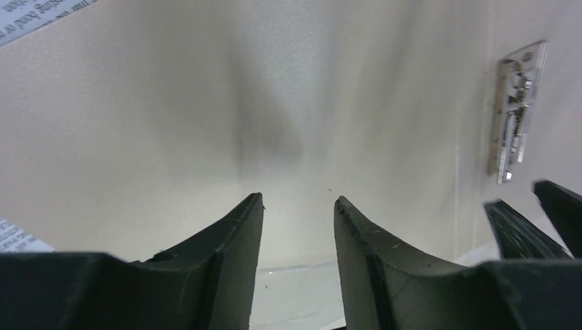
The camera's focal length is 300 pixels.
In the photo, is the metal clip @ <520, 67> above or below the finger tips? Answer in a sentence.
In the photo, the metal clip @ <520, 67> is above the finger tips.

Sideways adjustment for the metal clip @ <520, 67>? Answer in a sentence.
The lateral move that lines the hand up with the metal clip @ <520, 67> is 0.142 meters right.

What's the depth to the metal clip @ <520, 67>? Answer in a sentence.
The range from the camera to the metal clip @ <520, 67> is 0.185 meters.

